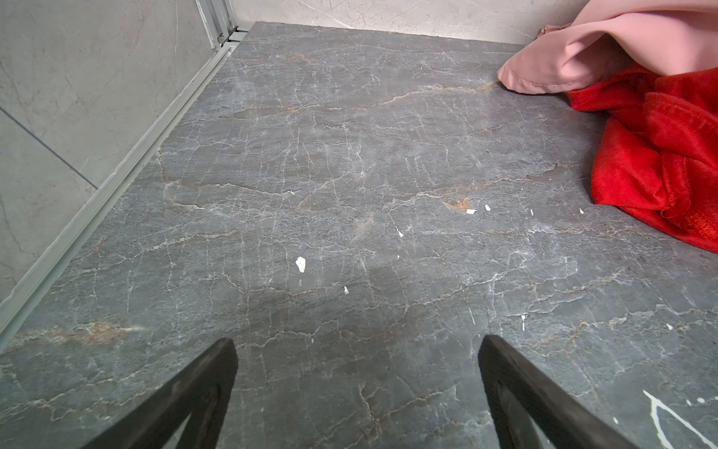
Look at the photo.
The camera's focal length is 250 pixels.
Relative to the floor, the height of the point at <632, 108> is 1.1 in.
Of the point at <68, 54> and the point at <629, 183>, the point at <629, 183> is lower.
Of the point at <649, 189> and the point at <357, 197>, the point at <649, 189> is higher.
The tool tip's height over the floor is 1.9 in.
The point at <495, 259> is 0.0 in above the floor.
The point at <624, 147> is 0.9 in above the floor.
